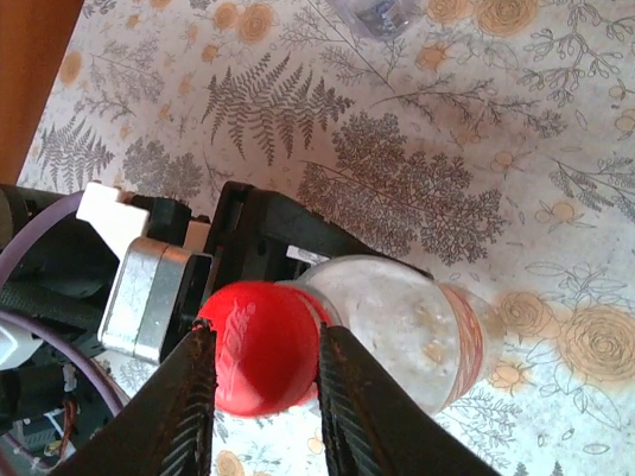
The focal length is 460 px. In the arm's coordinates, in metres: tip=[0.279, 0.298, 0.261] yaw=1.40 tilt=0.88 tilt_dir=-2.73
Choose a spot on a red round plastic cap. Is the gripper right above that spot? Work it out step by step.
Red round plastic cap: pixel (264, 324)
Going straight down, the gripper lands at: (276, 348)
Gap right in the picture ≈ -0.003 m
Gap up in the picture ≈ 0.006 m
Picture right, in the arm's axes = (cos(yaw), sin(yaw)) = (cos(1.40), sin(1.40)) = (0.170, 0.985)
Picture up, in the arm's axes = (-sin(yaw), cos(yaw)) = (-0.985, 0.170)
Move = gap right × picture right + gap up × picture up = -0.003 × (0.170, 0.985) + 0.006 × (-0.985, 0.170) = (-0.006, -0.002) m
New position = tip + move = (0.279, 0.298) + (-0.006, -0.002) = (0.273, 0.296) m
Distance to move = √((-0.006)² + (-0.002)²) = 0.006 m
Lined up (within 0.02 m)? 0.006 < 0.02, so yes
